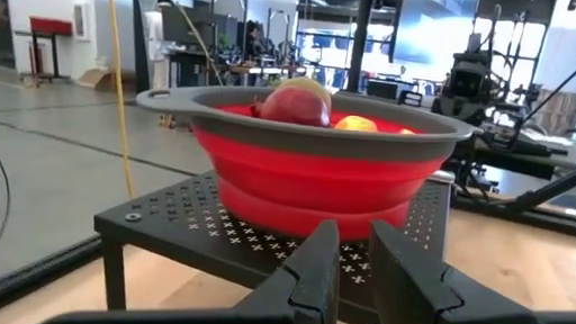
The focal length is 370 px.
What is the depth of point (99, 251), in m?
0.419
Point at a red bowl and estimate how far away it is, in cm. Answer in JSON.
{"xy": [305, 174], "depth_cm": 19.0}
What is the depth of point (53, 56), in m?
5.103
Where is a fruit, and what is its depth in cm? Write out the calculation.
Location: (293, 105)
Endpoints: (265, 101), (328, 110)
Span in the image = sqrt((328 - 265)**2 + (110 - 101)**2) = 64 px
Actual span ~ 4.2 cm
Depth = focal length * actual span / span in the image = 370 * 4.2 / 64 = 24.3 cm
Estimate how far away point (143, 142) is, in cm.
363.6
